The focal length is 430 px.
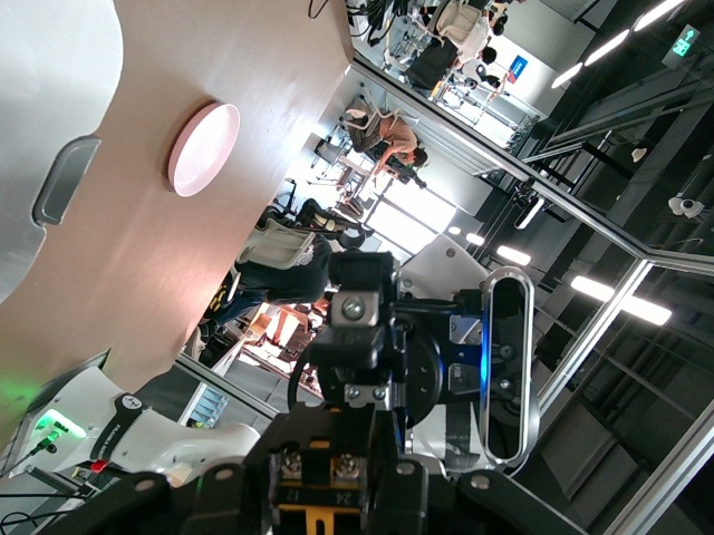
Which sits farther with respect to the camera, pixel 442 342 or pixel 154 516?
pixel 442 342

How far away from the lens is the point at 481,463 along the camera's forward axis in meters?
0.28

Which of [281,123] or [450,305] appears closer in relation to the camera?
[450,305]

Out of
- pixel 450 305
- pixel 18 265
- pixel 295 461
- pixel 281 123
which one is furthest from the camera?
pixel 281 123

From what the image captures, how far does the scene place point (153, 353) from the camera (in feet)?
4.13

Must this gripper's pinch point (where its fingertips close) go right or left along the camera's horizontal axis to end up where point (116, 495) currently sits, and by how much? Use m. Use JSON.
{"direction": "left", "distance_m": 0.050}

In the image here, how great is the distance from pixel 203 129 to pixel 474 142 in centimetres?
82.8

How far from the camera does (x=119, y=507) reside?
0.10m

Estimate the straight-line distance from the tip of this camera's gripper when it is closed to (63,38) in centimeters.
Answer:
23.8

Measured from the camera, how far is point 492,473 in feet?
0.36

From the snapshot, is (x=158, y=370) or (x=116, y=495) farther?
(x=158, y=370)

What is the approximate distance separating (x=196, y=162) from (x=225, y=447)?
0.56 m

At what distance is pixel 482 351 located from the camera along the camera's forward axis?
260 millimetres

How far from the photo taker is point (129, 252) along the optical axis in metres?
0.76

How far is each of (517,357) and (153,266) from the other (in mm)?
822

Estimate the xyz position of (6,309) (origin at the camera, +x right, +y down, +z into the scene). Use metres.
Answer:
(-0.448, 0.047, 0.542)

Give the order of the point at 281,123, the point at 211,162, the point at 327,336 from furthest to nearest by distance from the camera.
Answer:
the point at 281,123 → the point at 211,162 → the point at 327,336

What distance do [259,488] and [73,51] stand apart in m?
0.25

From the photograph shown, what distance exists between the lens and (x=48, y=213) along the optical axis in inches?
11.33

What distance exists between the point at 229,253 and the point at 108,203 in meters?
0.78

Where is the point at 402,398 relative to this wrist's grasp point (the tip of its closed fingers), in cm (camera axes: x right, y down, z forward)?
(2.8, -0.9, 1.9)

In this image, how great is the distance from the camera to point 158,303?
104.8cm

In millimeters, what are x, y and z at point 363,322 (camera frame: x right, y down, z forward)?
(1, 18, 158)

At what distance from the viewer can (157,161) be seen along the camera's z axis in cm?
66.7

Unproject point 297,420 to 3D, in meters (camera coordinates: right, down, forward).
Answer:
(-0.021, 0.049, 0.141)

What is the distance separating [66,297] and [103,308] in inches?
5.44

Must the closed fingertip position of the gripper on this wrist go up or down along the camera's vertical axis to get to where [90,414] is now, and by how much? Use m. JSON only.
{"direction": "down", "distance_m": 0.202}
